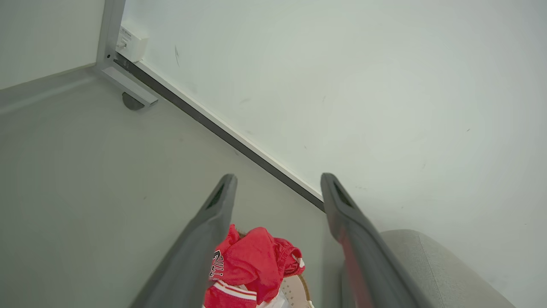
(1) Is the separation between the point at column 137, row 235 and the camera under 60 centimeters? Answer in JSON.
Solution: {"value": true}
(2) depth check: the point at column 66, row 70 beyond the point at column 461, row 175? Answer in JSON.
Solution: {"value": false}
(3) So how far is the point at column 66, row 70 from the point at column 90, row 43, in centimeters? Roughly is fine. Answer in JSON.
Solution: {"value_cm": 9}
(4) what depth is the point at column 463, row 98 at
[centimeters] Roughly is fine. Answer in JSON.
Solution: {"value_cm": 59}
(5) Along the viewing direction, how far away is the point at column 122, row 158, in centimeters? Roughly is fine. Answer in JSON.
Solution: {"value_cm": 55}
